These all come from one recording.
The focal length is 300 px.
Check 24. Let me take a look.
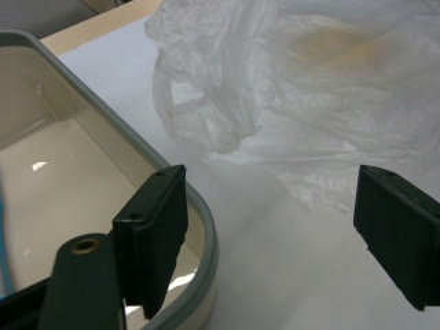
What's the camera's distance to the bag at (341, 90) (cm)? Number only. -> 29.9
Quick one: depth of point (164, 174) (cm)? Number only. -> 9.5
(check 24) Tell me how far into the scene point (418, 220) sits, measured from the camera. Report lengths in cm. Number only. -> 6.8
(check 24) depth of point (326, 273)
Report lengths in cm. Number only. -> 19.9
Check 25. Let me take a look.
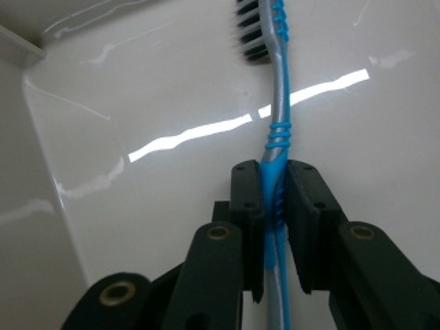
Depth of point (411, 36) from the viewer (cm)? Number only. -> 11.4
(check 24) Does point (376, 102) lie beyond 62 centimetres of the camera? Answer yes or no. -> No.
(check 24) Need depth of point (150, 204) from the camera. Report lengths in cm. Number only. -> 7.7
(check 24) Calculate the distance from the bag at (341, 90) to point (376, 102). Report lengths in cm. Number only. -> 3.6
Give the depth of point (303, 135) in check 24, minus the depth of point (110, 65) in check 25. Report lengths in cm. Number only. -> 14.0
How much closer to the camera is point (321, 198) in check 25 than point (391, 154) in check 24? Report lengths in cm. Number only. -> 17.3
